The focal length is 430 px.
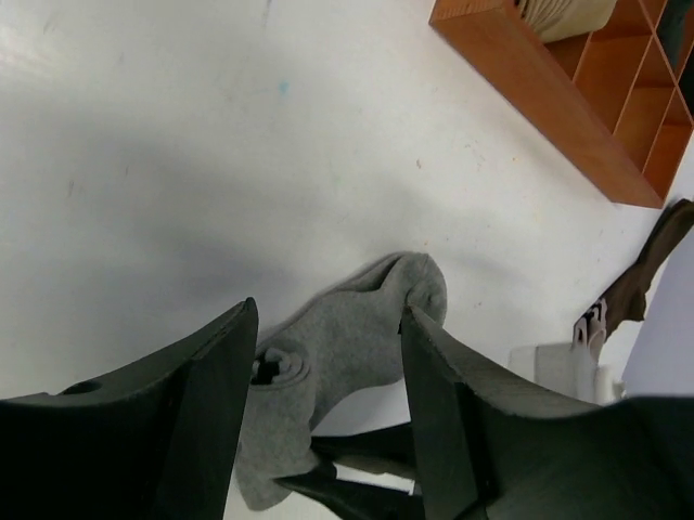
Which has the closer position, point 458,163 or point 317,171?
point 317,171

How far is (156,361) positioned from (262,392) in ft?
0.405

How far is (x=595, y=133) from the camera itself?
31.5cm

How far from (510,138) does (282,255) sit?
0.673 ft

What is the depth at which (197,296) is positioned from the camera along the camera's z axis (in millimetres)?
203

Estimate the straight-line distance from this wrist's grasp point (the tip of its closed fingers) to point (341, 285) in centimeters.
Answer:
10.7

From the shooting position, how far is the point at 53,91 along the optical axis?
0.150m

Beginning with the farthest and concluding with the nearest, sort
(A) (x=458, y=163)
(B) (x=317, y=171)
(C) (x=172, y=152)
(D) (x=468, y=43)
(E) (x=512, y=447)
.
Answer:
(A) (x=458, y=163) → (D) (x=468, y=43) → (B) (x=317, y=171) → (C) (x=172, y=152) → (E) (x=512, y=447)

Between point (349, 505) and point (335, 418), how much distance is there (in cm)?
8.5

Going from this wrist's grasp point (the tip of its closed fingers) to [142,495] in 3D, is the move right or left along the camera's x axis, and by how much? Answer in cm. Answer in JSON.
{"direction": "left", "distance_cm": 2.9}

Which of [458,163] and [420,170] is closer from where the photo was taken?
[420,170]

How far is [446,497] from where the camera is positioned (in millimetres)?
83

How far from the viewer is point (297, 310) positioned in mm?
242

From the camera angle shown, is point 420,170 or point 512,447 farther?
point 420,170

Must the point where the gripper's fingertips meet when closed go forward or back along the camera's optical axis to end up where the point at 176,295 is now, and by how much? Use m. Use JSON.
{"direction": "forward", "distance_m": 0.048}

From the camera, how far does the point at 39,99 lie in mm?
148

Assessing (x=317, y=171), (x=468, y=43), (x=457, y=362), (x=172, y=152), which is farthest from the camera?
(x=468, y=43)

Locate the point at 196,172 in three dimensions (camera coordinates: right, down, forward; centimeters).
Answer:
(-6.6, -4.0, 18.8)

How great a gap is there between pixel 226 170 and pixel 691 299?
755 millimetres

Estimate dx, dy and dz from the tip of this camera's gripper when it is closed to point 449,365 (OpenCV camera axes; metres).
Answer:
(0.028, 0.004, -0.059)

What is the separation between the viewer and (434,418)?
0.094 m

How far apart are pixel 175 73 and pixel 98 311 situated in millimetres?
104

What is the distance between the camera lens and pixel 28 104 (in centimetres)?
14.7

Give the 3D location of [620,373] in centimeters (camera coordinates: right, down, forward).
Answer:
(43.3, 17.4, 66.0)

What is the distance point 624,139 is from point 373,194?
0.946 ft

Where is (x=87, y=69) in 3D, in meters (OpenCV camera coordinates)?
(-0.095, -0.071, 0.154)

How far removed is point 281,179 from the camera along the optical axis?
0.214m
